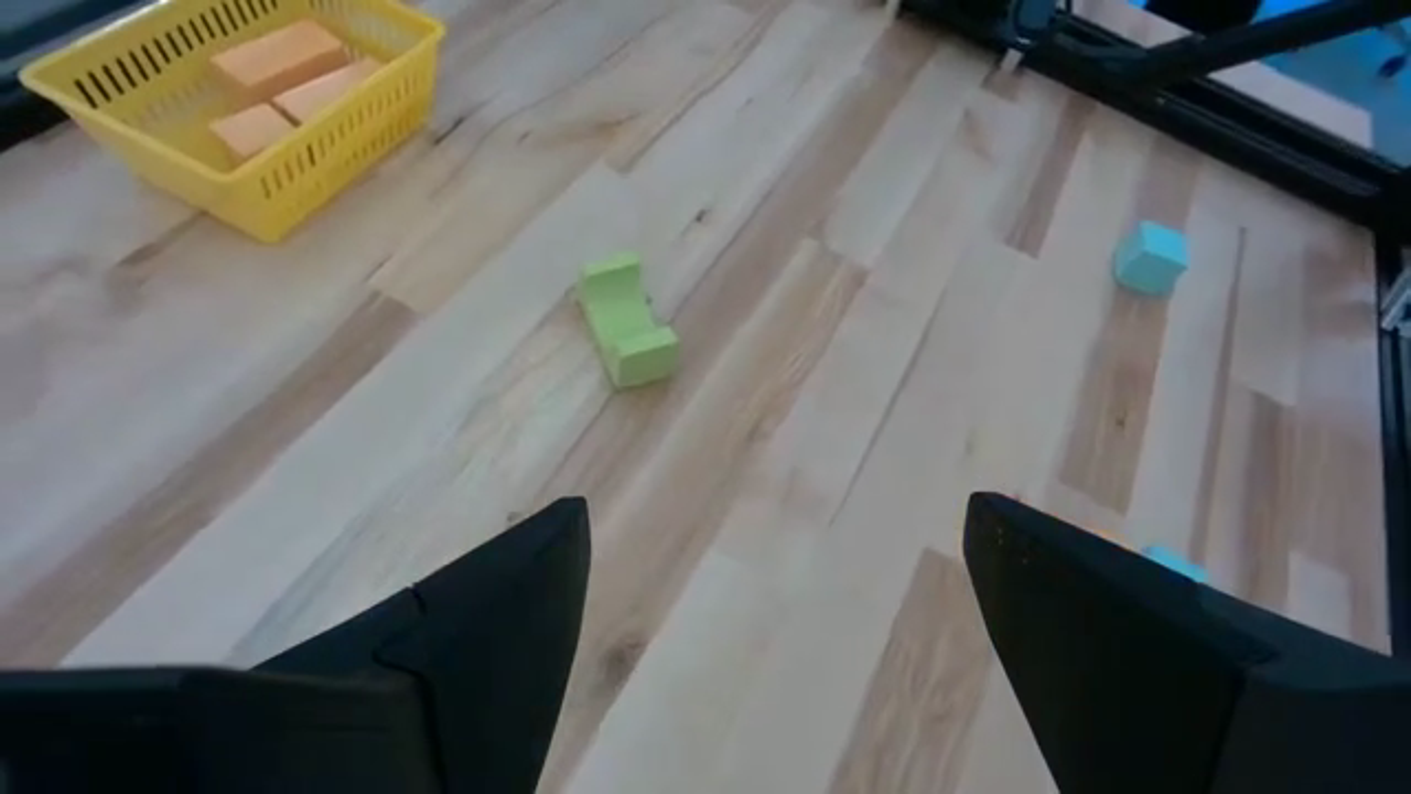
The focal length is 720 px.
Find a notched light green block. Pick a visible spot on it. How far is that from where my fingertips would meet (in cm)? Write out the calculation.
Where the fingertips would meet: pixel (778, 529), depth ≈ 11.0 cm
Notched light green block: pixel (625, 325), depth ≈ 35.4 cm
Ahead = object depth − fingertip depth = 35.4 − 11.0 = 24.4 cm
Right of the fingertips ≈ -5.3 cm
Down from the fingertips ≈ -5.8 cm
Straight-line distance = √(ahead² + right² + down²) = √(24.4² + (-5.3)² + (-5.8)²) = 25.6 cm
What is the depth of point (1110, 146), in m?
0.542
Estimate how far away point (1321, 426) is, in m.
0.428
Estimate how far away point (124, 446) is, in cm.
29.3
